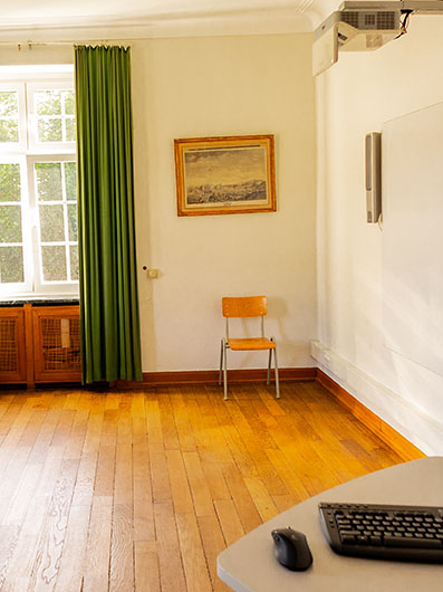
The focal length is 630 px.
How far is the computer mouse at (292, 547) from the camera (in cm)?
126.7
